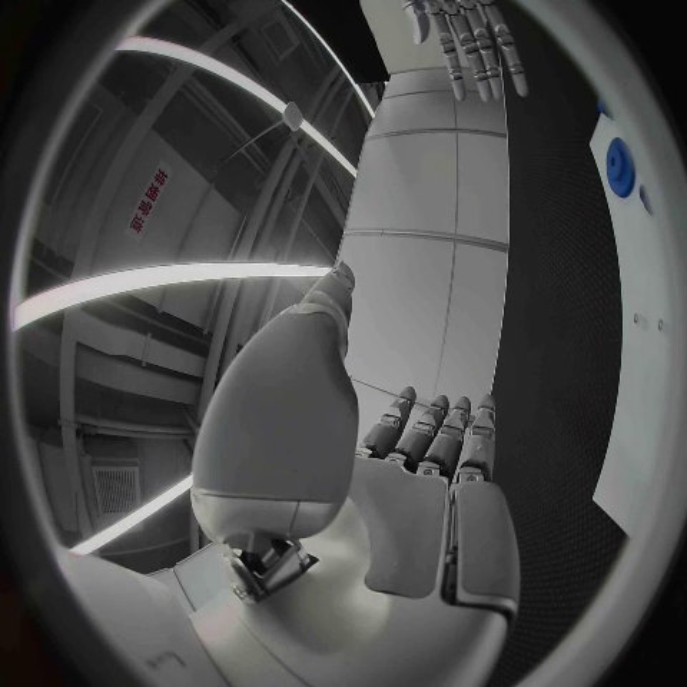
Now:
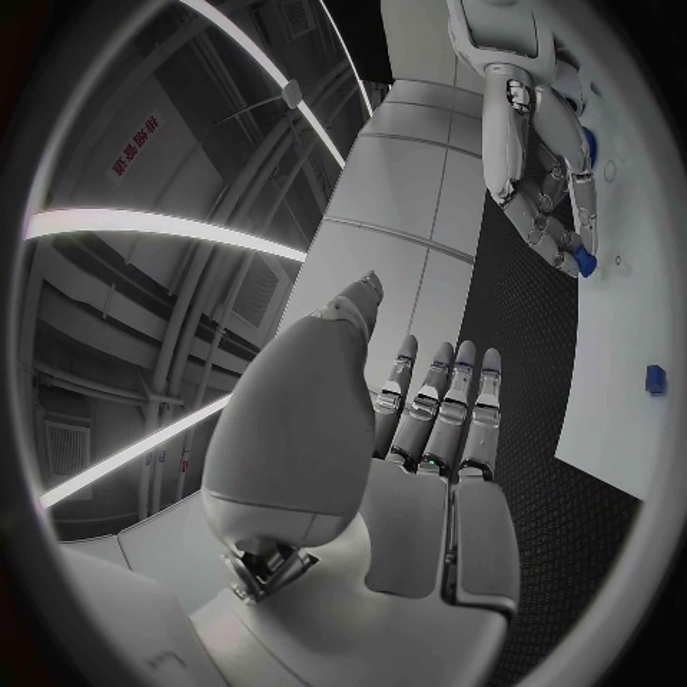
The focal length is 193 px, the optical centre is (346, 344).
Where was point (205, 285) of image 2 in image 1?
[237, 318]
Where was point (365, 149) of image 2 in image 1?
[374, 152]
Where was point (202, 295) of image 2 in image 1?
[236, 328]
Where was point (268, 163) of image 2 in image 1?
[281, 188]
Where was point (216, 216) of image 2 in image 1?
[239, 251]
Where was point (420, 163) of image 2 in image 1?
[432, 155]
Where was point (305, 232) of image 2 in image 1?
[329, 250]
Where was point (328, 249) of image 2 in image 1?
[353, 264]
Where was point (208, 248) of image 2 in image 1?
[235, 283]
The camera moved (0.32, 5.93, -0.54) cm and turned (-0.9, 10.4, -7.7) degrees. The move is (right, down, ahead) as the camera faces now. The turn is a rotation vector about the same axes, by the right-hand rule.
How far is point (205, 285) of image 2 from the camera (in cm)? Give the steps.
Same point in image 1: (237, 318)
Lens distortion: too large to triangulate
Depth by eye ≈ 173.2 cm
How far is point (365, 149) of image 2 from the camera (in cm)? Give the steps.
Same point in image 1: (374, 152)
Lens distortion: too large to triangulate
Depth by eye ≈ 132.7 cm
